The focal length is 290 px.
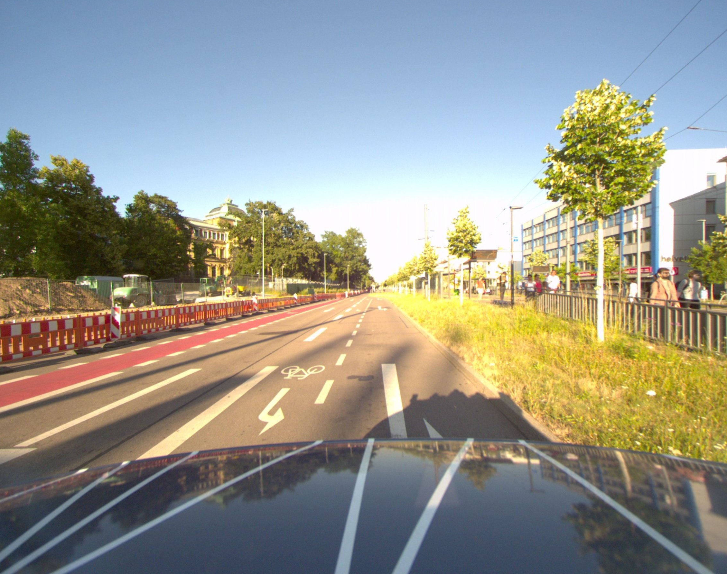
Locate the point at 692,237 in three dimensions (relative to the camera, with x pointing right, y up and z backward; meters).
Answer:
(43.30, 6.43, -37.30)

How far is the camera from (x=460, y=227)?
1506cm

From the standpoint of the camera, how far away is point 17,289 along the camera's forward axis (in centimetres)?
1653

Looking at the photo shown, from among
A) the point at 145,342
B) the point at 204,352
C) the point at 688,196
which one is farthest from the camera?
the point at 688,196

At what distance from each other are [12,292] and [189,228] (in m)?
59.2

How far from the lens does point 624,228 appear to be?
4275 centimetres

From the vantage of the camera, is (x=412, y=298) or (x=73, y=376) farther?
(x=412, y=298)

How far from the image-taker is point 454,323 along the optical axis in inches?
439

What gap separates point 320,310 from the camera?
79.4 feet

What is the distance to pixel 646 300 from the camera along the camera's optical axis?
6.35m

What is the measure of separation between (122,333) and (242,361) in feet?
19.3

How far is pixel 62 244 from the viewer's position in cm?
4017

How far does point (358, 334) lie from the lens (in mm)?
10766

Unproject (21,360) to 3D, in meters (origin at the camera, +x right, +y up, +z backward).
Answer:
(-8.25, -1.79, -7.31)

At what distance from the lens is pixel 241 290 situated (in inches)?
1655

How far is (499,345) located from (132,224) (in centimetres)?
5464

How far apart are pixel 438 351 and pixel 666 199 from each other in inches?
1988

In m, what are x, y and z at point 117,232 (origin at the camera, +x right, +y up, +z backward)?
(-35.23, 7.74, -43.35)

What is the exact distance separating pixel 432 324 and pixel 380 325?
8.05 ft

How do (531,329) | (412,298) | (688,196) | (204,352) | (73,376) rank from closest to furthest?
(73,376)
(531,329)
(204,352)
(412,298)
(688,196)

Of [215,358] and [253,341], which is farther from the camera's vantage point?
[253,341]

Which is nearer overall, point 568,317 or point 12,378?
point 12,378

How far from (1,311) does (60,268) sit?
23.4m
